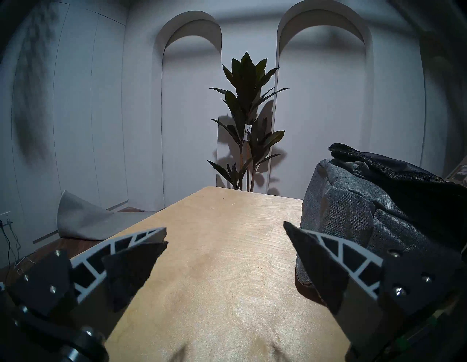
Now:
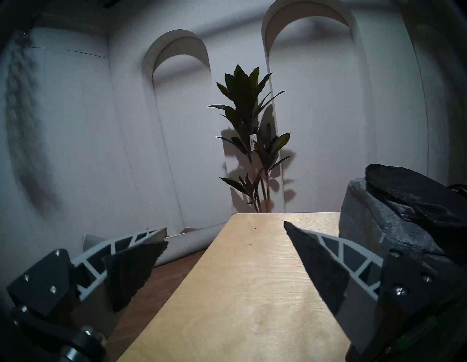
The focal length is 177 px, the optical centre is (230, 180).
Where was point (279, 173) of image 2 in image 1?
[266, 169]
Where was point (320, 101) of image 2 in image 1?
[320, 107]
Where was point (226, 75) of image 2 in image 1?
[233, 60]
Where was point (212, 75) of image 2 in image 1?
[222, 60]
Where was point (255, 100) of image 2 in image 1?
[257, 91]
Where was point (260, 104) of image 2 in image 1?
[261, 97]
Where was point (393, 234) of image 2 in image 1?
[340, 184]
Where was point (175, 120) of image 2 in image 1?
[177, 98]
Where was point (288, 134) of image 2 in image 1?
[282, 132]
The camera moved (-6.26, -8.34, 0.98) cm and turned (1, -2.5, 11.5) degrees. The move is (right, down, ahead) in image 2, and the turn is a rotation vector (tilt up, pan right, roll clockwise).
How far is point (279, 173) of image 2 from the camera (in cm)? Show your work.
Same point in image 1: (266, 169)
Lens distortion: small
Without the rotation = (266, 169) rotated by (-1, 2.5, -11.5) degrees = (271, 164)
Disparity in y = 164 − 173 = -9 px, too small to triangulate
Depth ≈ 158.3 cm
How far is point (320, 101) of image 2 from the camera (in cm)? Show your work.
Same point in image 1: (320, 107)
Lens distortion: too large to triangulate
Depth ≈ 148.0 cm
